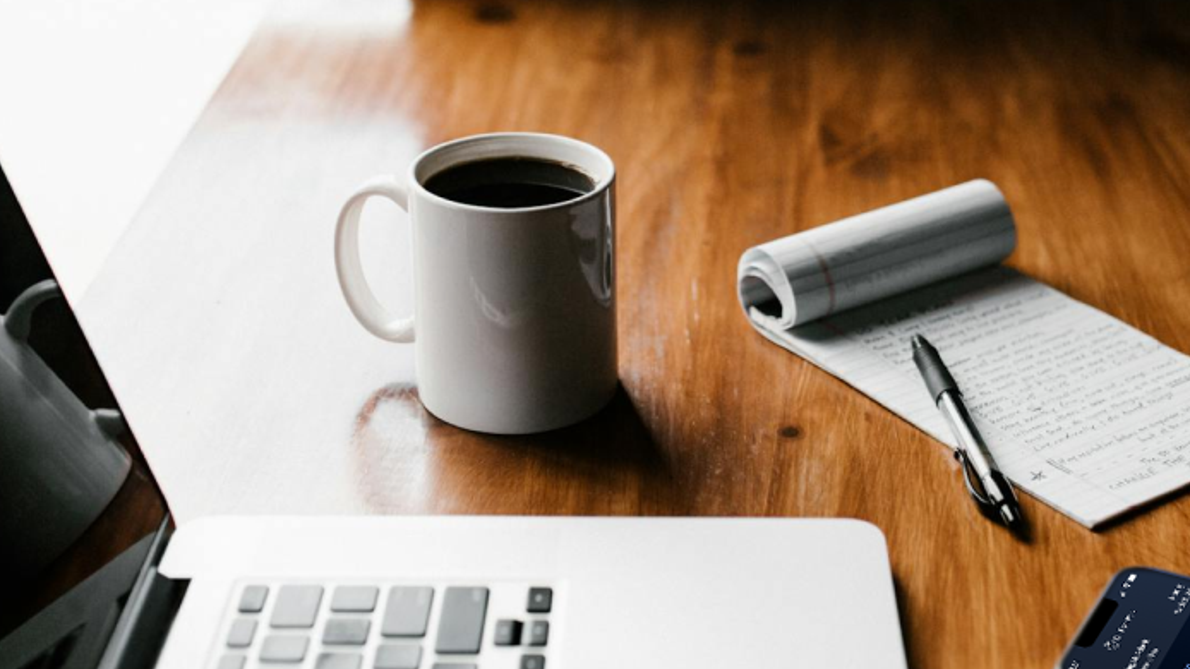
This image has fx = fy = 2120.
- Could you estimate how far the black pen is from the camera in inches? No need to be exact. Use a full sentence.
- Along the camera's viewing axis, the black pen is 24 inches out.
